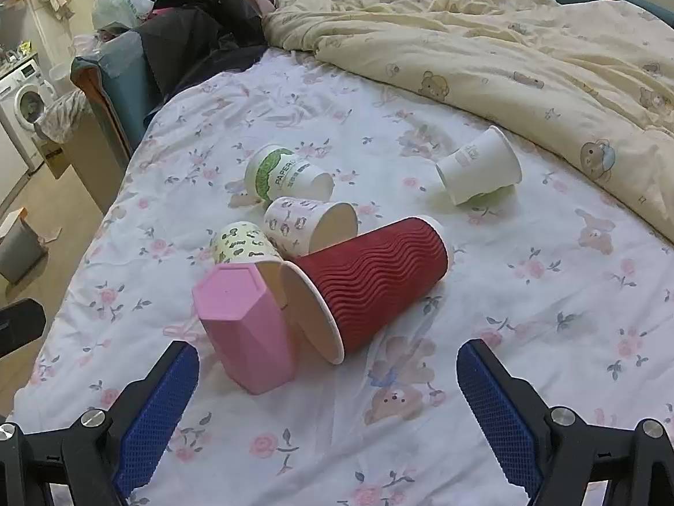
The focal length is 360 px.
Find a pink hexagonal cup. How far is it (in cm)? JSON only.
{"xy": [240, 315], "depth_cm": 20.8}
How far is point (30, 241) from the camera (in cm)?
117.1
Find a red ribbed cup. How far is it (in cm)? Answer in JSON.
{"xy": [362, 281], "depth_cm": 24.5}
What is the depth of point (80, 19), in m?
2.095
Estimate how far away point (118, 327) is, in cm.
31.5
